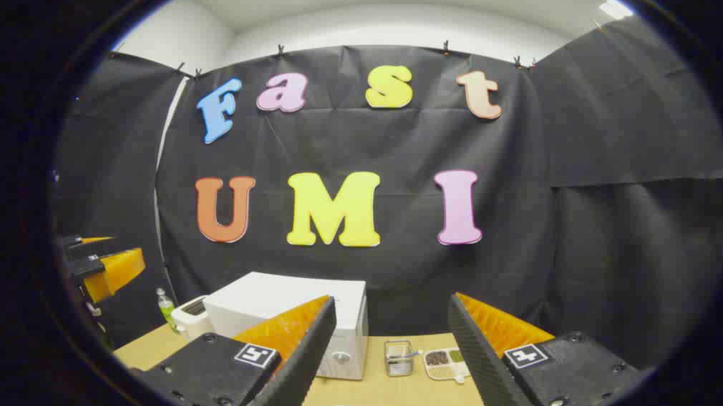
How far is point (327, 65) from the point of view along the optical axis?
852 mm

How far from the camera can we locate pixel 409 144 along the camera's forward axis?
32.29 inches

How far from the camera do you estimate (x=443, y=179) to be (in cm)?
79.3

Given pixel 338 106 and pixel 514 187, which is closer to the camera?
pixel 514 187

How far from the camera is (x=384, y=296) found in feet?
2.578

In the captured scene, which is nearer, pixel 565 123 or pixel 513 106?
pixel 565 123

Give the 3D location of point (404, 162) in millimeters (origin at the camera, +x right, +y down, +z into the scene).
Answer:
(153, -168, 819)

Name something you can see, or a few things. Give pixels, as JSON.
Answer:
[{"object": "table", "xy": [427, 405]}]

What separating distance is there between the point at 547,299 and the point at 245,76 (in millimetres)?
1766

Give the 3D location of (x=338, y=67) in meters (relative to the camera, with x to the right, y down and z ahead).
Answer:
(-0.118, -0.678, 0.848)

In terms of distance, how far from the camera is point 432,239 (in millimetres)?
785

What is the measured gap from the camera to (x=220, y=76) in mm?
789

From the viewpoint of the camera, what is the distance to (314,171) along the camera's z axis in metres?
0.852

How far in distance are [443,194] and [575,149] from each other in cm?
60.7

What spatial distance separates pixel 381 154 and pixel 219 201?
2.188 feet

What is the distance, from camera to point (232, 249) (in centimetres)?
79.1

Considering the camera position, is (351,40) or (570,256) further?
(351,40)

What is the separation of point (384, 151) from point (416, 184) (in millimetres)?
181
